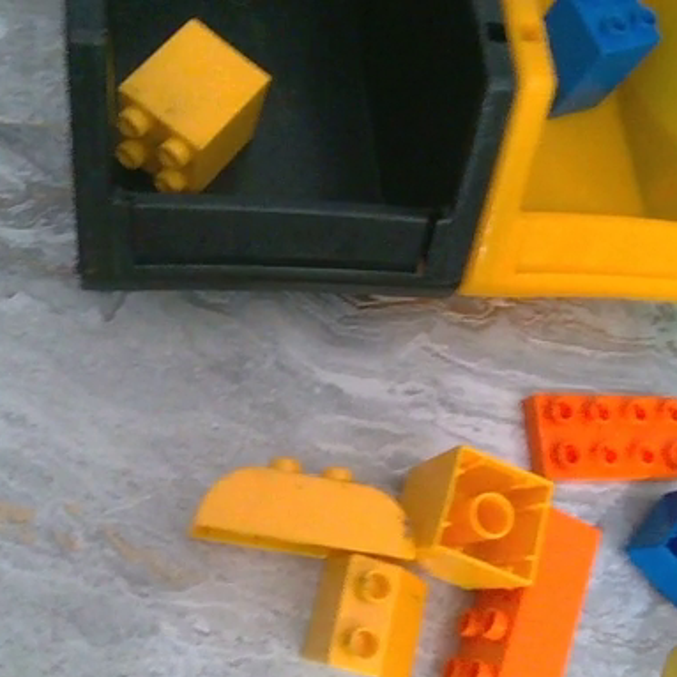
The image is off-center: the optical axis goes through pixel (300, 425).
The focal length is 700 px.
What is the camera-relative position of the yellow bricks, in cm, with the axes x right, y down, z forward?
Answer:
(1.9, 5.3, 19.4)
